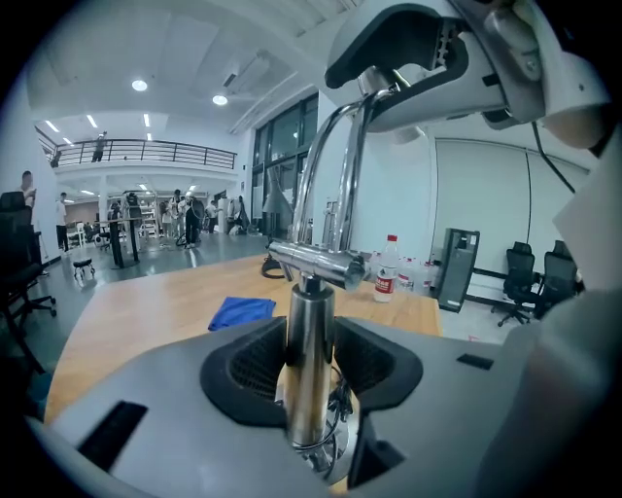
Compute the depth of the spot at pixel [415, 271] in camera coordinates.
Roughly 210.3 centimeters.
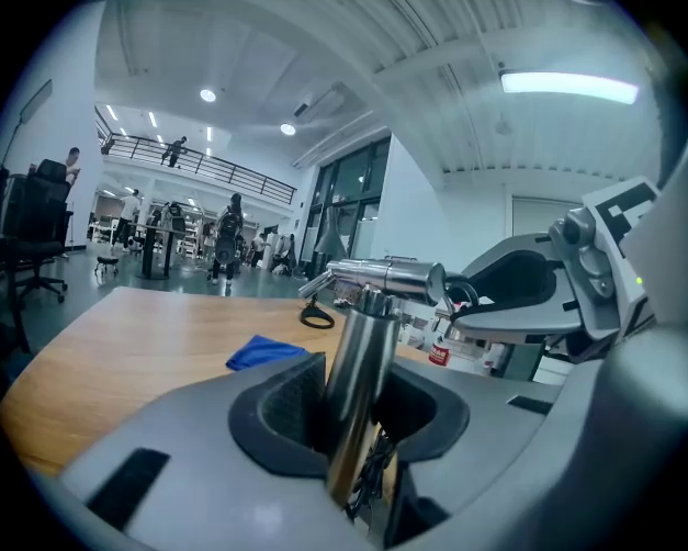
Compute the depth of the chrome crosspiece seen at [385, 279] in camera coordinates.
Roughly 6.8 centimeters.
